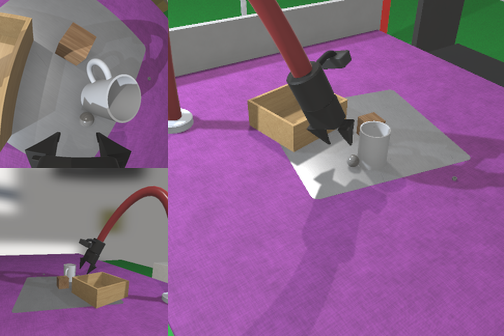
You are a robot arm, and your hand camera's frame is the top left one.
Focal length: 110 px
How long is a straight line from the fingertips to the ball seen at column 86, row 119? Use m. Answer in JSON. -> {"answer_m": 0.038}
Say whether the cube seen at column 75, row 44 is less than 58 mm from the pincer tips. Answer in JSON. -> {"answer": false}
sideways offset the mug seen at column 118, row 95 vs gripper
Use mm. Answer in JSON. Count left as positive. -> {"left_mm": -75}
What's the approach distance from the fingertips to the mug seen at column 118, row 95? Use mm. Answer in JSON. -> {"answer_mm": 61}
